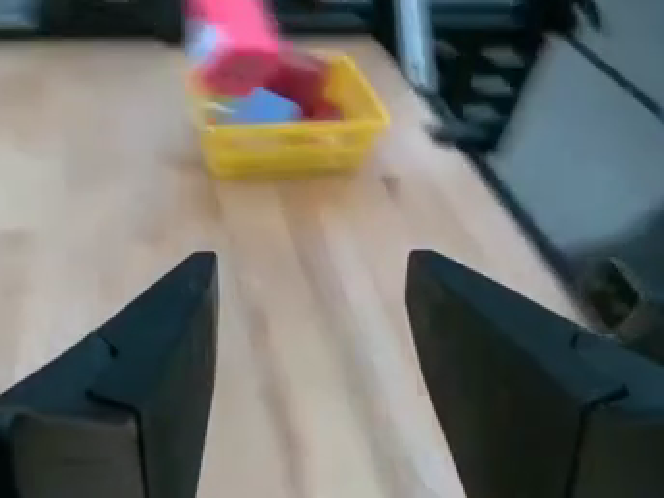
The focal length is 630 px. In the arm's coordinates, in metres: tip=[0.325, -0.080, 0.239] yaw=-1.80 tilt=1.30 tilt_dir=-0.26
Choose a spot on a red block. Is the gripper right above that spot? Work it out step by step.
Red block: pixel (232, 29)
Where the gripper would land: below the picture
Offset right in the picture: about -0.015 m
Offset up in the picture: about 0.184 m
Picture right, in the arm's axes = (cos(yaw), sin(yaw)) = (cos(-1.80), sin(-1.80)) = (-0.227, -0.974)
Picture up, in the arm's axes = (-sin(yaw), cos(yaw)) = (0.974, -0.227)
Move = offset right * picture right + offset up * picture up = -0.015 * (-0.227, -0.974) + 0.184 * (0.974, -0.227) = (0.183, -0.027) m
Target = tip + move = (0.325, -0.080) + (0.183, -0.027) = (0.508, -0.107) m
Distance to move = sqrt(0.183^2 + (-0.027)^2) = 0.185 m
Lined up (within 0.02 m)? 0.185 >= 0.02, so no
